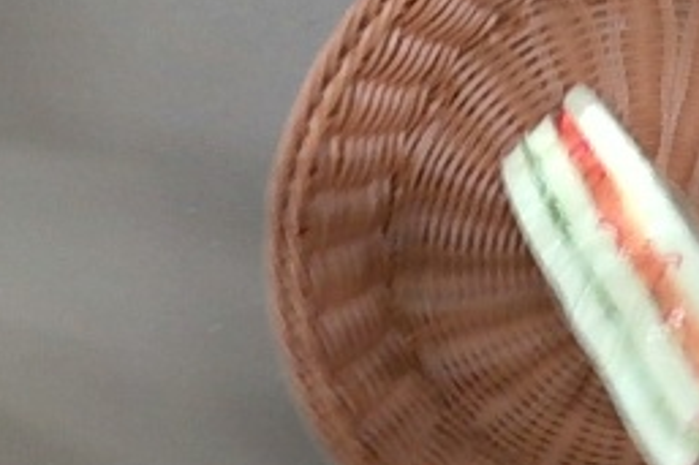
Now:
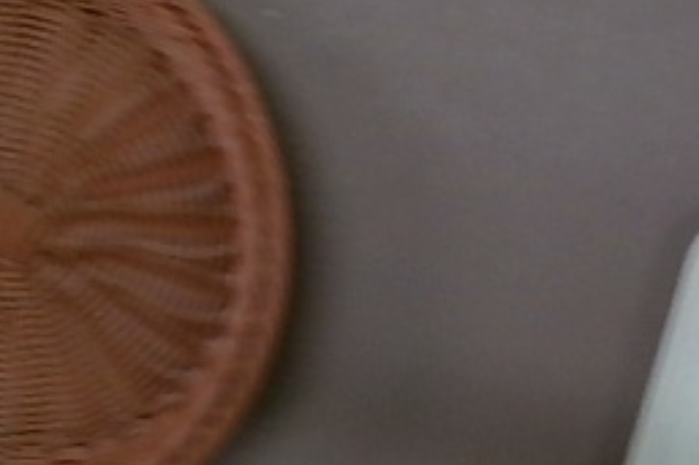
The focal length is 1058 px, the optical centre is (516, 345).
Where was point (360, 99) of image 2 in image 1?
out of view
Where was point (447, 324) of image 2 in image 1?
out of view
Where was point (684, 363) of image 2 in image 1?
out of view
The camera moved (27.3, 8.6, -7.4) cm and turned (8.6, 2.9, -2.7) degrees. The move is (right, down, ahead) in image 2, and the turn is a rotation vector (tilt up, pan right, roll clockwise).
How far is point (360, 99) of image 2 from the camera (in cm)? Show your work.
Match in image 1: out of view, so can't triangulate
Estimated depth ≈ 49.6 cm
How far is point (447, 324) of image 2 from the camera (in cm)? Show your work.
Match in image 1: out of view, so can't triangulate
Estimated depth ≈ 50.7 cm
